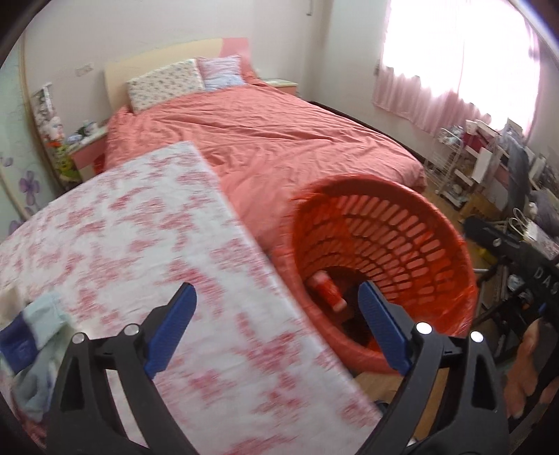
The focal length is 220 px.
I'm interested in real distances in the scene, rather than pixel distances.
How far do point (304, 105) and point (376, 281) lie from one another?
1.343 metres

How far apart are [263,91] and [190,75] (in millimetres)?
706

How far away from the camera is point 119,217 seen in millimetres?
222

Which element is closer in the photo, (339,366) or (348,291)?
(339,366)

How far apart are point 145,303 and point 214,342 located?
0.074m

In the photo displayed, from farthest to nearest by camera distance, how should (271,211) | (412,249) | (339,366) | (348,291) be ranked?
1. (271,211)
2. (348,291)
3. (412,249)
4. (339,366)

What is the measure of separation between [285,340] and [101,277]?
197mm

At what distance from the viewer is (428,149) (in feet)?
5.832

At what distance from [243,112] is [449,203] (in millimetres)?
1843

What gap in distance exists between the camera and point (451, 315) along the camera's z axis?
183mm

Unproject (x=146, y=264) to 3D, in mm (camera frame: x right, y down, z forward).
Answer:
(-131, 35, 183)

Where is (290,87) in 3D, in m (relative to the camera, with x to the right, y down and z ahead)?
(0.127, -1.558, 2.008)

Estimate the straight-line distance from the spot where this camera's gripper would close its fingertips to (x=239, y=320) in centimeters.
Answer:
5.5

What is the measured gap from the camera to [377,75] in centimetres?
178.7

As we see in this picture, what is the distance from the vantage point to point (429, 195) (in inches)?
59.76

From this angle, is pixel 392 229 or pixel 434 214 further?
pixel 392 229

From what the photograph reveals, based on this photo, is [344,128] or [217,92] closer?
[344,128]

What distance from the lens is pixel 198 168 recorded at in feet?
0.957

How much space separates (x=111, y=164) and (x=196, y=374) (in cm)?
116.7

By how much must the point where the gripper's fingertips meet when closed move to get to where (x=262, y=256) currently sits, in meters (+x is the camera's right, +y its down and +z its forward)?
(-0.015, -0.009, 0.071)

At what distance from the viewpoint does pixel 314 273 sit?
1.384ft

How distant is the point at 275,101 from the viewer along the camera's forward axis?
54.37 inches

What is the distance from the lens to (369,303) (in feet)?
0.307

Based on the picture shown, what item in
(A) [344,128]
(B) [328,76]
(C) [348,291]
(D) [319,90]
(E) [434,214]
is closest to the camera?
(E) [434,214]

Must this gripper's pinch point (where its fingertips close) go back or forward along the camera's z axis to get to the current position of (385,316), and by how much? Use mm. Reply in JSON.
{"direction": "back", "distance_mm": 53}

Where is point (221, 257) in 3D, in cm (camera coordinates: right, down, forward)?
(-5.4, 2.7, 19.5)

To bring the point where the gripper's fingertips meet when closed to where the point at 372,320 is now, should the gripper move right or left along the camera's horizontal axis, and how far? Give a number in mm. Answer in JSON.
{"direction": "right", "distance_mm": 44}
